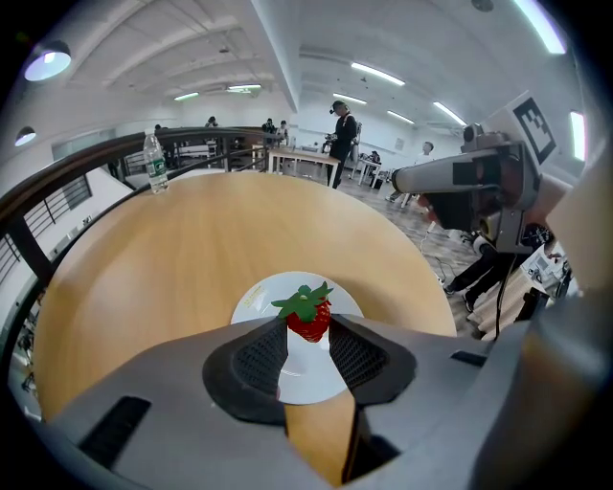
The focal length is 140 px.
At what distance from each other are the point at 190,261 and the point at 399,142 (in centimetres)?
729.1

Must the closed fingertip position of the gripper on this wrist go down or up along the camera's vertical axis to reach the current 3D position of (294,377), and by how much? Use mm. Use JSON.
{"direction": "down", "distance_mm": 82}

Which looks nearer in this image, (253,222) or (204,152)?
(253,222)

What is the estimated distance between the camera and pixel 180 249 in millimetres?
210

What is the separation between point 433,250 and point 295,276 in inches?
110.53

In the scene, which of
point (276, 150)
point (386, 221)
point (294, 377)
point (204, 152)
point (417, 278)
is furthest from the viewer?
point (204, 152)

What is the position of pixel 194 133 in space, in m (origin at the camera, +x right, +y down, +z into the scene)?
(-0.605, -0.603, 0.544)

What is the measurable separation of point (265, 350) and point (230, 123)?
23.752 feet

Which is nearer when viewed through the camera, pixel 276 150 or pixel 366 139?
pixel 276 150

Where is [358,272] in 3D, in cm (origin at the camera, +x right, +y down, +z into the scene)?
(8.9, 4.7, 24.0)

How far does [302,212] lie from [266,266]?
19.7 centimetres

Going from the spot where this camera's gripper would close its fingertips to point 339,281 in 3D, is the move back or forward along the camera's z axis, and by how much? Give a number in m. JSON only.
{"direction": "forward", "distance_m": 0.109}

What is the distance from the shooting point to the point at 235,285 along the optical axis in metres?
0.184

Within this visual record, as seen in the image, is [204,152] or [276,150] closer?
[276,150]

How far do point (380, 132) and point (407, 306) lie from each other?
6.792m

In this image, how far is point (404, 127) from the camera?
4210mm

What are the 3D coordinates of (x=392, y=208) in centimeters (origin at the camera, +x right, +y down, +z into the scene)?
(206.7, -90.8, 318.8)

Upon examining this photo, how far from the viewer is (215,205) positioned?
34.2 centimetres

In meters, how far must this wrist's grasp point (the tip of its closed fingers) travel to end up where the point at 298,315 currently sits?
0.023

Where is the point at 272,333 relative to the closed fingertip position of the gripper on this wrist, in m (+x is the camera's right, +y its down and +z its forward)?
(-0.028, -0.002, -0.034)

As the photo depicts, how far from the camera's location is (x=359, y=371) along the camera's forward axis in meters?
0.063

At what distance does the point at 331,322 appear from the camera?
9.4 centimetres

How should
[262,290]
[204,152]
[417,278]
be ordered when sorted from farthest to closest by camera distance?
[204,152], [417,278], [262,290]

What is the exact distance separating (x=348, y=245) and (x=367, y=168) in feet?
17.696

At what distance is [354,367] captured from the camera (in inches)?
2.65

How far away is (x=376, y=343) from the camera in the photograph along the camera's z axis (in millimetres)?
55

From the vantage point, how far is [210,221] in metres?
0.284
